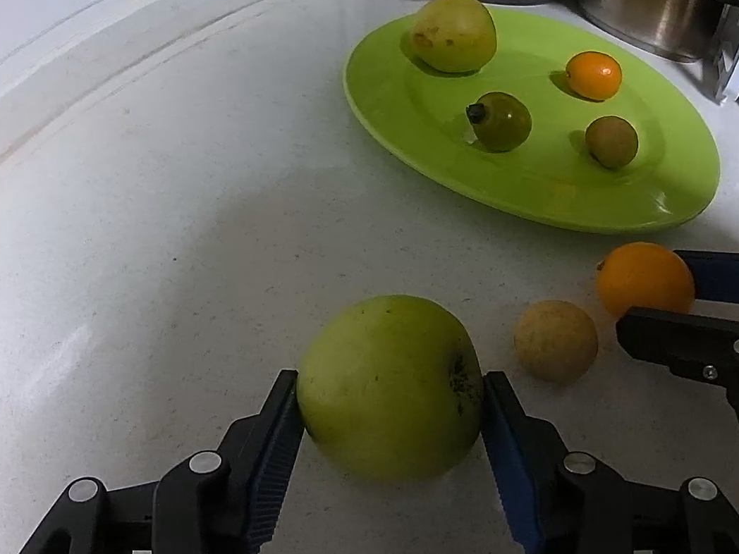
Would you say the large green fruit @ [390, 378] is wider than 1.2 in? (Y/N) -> Y
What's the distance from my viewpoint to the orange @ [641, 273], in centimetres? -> Maybe 12.7 cm.
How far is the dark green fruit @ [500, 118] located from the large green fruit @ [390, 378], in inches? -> Looks like 5.5 in.
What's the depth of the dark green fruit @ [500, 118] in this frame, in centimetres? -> Somewhere near 18.2 cm.
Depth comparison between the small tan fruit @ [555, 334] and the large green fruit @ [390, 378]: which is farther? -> Looks like the small tan fruit.
